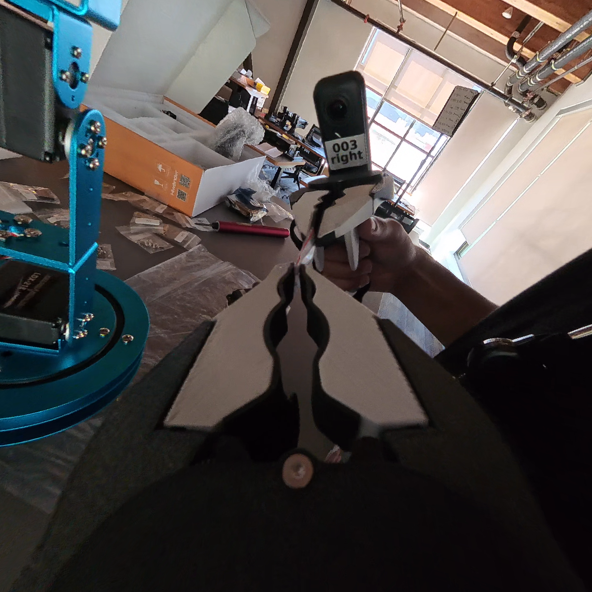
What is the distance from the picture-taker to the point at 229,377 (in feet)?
0.246

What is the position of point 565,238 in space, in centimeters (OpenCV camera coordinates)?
(233.9, -50.0, 233.6)

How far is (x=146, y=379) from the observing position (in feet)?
0.247

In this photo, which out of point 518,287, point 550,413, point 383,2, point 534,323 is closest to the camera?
point 550,413

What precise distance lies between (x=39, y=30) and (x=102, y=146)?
35 mm

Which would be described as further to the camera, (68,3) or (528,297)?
(528,297)

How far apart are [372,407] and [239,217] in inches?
21.63

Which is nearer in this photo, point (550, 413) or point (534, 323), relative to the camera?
point (550, 413)

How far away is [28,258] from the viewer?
0.392ft

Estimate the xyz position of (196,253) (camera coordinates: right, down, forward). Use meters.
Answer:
(-0.148, -0.063, 0.409)

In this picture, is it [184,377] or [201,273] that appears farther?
[201,273]

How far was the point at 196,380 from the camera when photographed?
74 millimetres

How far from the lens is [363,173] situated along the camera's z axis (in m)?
0.260

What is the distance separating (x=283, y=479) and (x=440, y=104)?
6353 mm

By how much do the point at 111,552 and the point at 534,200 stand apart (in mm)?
4367

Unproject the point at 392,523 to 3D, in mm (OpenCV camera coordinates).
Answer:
(16, 37, 45)

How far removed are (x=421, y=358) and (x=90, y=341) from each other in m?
0.190

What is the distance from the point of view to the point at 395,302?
320.7 cm

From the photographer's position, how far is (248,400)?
0.069 meters

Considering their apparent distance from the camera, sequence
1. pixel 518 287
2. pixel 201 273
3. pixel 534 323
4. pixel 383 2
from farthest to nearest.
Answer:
pixel 383 2
pixel 518 287
pixel 201 273
pixel 534 323

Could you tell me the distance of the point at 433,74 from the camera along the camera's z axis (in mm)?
4633

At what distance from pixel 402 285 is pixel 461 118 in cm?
254.2

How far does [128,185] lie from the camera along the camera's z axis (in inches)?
18.42
